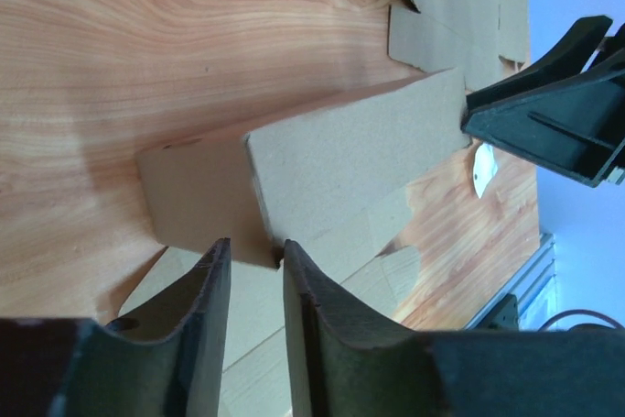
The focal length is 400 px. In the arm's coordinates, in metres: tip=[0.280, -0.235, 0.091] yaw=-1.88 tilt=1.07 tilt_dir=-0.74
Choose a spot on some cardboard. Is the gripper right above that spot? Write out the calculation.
Cardboard: pixel (262, 183)
Going straight down, the gripper lands at: (255, 247)
Gap right in the picture ≈ -0.003 m
Gap up in the picture ≈ 0.024 m
Picture right, in the arm's axes = (cos(yaw), sin(yaw)) = (cos(-1.88), sin(-1.88)) = (-0.304, -0.953)
Picture up, in the arm's axes = (-sin(yaw), cos(yaw)) = (0.953, -0.304)
Move = gap right · picture right + gap up · picture up = -0.003 · (-0.304, -0.953) + 0.024 · (0.953, -0.304) = (0.024, -0.004) m
Target = tip + move = (0.280, -0.235) + (0.024, -0.004) = (0.304, -0.239) m
Distance to move = √(0.024² + (-0.004)²) = 0.024 m
Lined up (within 0.02 m)? 0.024 ≥ 0.02, so no
